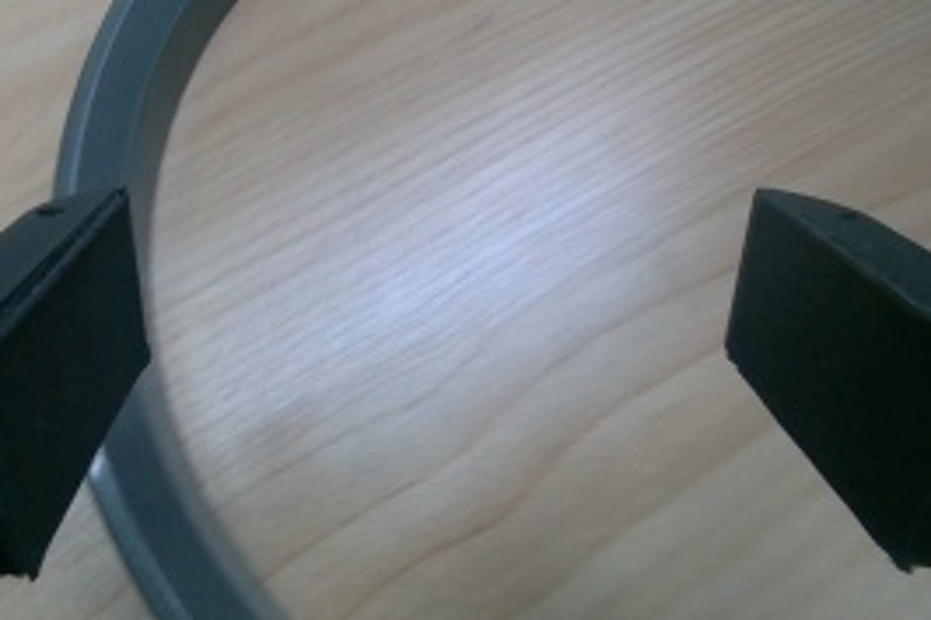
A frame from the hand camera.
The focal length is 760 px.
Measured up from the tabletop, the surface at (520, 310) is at zero centimetres.
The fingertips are six centimetres off the tabletop.
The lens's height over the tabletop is sixteen centimetres.
